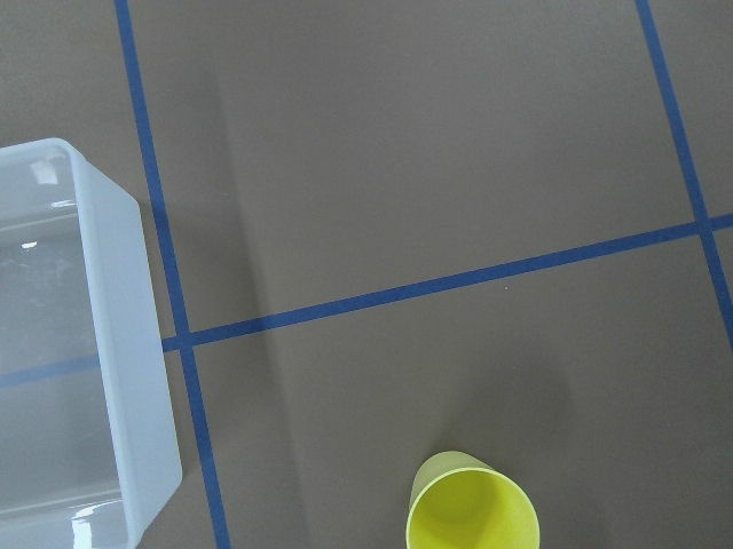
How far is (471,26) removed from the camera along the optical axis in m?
0.413

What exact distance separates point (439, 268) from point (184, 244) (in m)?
0.192

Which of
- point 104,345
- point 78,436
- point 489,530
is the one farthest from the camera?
point 78,436

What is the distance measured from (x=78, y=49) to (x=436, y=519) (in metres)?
0.447

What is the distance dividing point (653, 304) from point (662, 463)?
0.381ft

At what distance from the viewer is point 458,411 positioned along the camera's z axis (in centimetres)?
39.1

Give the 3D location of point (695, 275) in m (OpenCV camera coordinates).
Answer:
(0.246, -0.002, 0.398)

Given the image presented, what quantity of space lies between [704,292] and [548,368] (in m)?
0.132

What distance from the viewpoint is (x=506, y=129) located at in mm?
407

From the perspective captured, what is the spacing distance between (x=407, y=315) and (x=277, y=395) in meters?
0.112

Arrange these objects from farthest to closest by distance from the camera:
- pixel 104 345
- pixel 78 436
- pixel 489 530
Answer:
pixel 78 436
pixel 489 530
pixel 104 345

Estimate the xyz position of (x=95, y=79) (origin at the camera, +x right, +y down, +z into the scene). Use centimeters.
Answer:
(-21.0, -15.3, 41.1)

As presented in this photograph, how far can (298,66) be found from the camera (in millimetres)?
411

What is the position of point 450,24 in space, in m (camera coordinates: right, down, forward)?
(0.065, -0.197, 0.413)

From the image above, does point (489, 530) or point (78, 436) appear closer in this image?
point (489, 530)

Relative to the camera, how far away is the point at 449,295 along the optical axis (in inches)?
15.63

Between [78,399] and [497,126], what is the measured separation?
37.4cm

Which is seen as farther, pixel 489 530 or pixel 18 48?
pixel 18 48

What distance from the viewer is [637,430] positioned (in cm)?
38.9

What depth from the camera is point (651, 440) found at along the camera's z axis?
0.388 m

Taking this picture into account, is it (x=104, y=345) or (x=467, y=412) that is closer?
(x=104, y=345)

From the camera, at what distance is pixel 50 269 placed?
398 millimetres

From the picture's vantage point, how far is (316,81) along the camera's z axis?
0.410m
